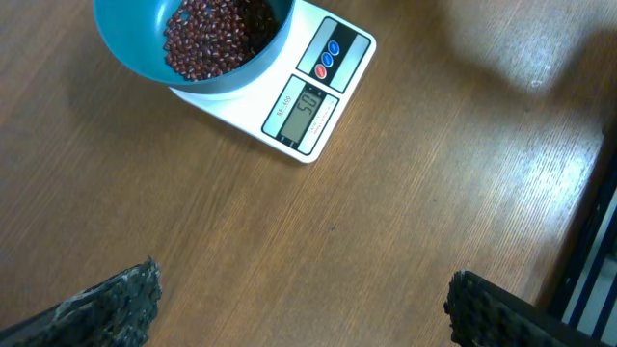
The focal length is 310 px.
How far is the display in front of your fingers, counting only the direction they point? Answer: 244 mm.
how far ahead along the gripper direction is the scale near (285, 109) Answer: 241 mm.
Is the tool tip left of the scale? Answer yes or no. Answer: No.
